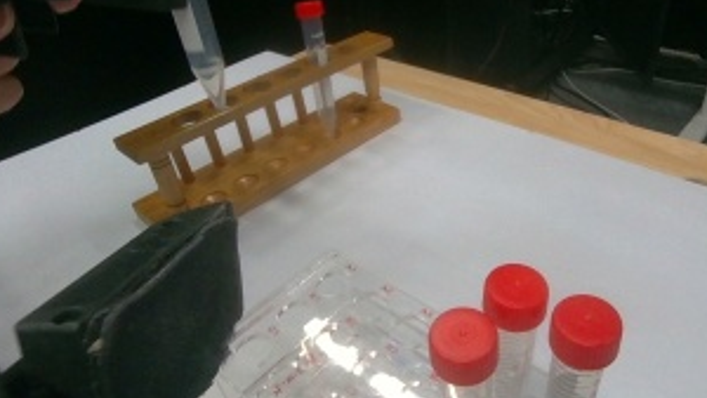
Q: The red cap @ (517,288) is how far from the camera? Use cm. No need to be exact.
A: approx. 16 centimeters
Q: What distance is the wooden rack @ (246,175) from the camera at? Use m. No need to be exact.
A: approx. 0.43 meters
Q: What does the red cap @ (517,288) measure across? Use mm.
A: approx. 20 millimeters
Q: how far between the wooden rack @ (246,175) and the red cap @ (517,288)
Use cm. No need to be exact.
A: approx. 32 centimeters
